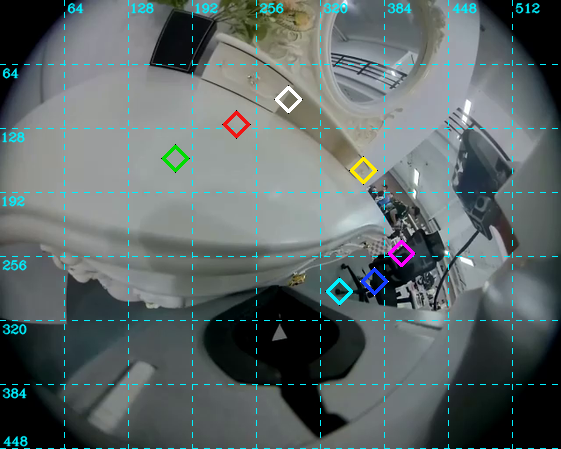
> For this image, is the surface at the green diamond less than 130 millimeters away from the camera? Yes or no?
yes
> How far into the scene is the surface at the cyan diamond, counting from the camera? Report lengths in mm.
1123 millimeters
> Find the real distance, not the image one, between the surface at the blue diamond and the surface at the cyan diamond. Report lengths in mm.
339 millimeters
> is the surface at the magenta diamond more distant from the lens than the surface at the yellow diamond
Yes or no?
yes
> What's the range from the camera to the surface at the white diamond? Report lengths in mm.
261 millimeters
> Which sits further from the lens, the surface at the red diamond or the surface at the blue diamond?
the surface at the blue diamond
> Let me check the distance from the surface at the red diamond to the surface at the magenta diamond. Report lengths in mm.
1549 millimeters
